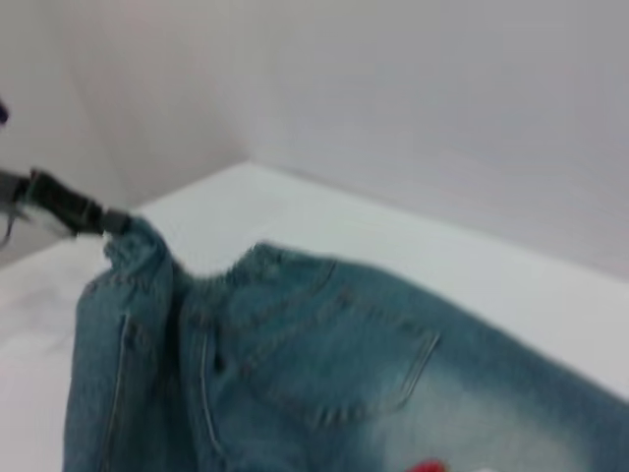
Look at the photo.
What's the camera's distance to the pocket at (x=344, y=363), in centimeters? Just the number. 42.6
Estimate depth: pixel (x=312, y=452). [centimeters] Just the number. 36.9
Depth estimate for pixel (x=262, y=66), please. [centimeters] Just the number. 74.1
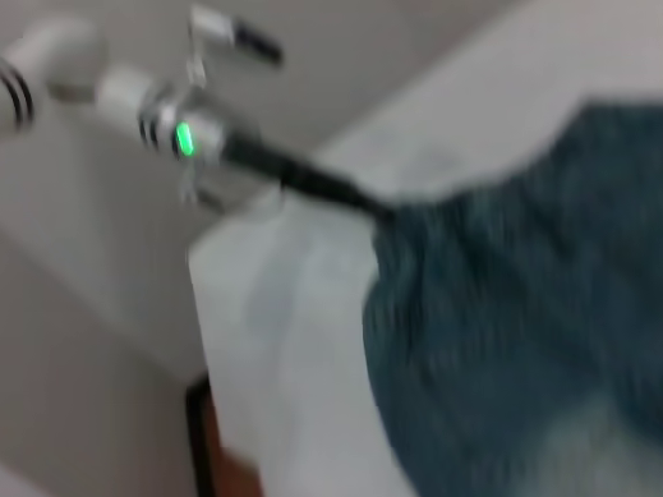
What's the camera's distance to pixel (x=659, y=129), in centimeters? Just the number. 56.0
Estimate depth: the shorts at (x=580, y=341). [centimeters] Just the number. 44.9
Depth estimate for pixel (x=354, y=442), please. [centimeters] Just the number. 50.5
